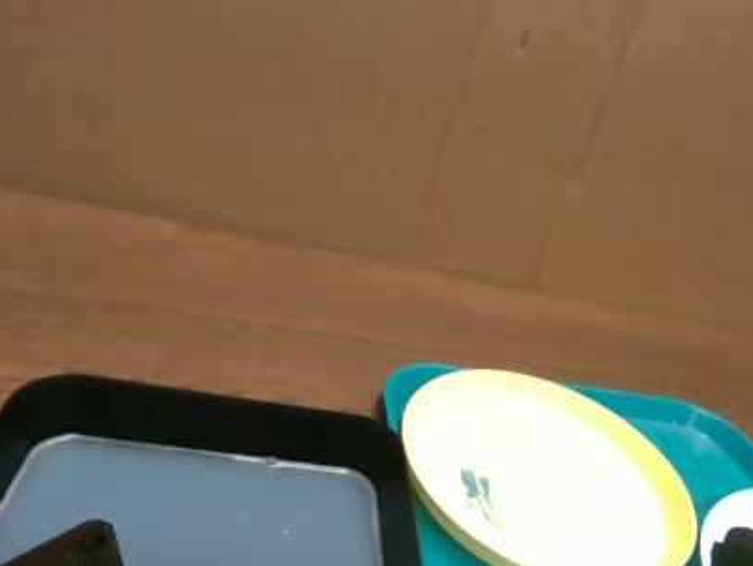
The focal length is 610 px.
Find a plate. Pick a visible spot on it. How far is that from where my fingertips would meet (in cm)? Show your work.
Where the fingertips would meet: pixel (412, 554), depth ≈ 9.5 cm
Plate: pixel (551, 488), depth ≈ 38.1 cm
Forward = object depth - fingertip depth = 38.1 - 9.5 = 28.6 cm
Right of the fingertips ≈ 8.4 cm
Down from the fingertips ≈ 5.9 cm
Total distance = sqrt(forward^2 + right^2 + down^2) = sqrt(28.6^2 + 8.4^2 + 5.9^2) = 30.4 cm
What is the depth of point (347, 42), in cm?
52.0
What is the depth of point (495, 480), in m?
0.372
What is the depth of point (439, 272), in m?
0.640
